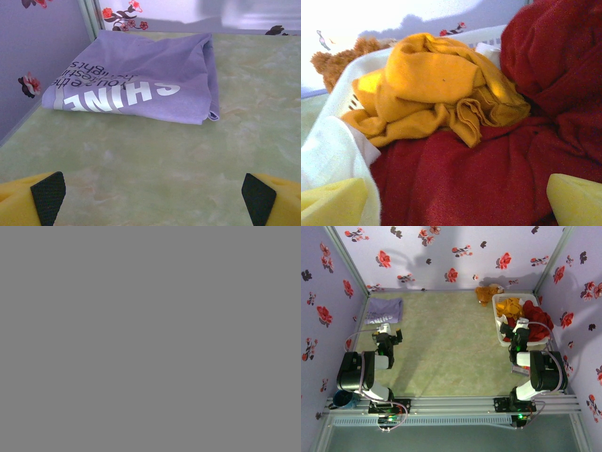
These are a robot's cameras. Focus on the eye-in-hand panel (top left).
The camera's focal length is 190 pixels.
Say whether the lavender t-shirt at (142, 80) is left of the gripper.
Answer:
yes
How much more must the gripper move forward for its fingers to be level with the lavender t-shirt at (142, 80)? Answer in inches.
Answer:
Something like 6 inches.
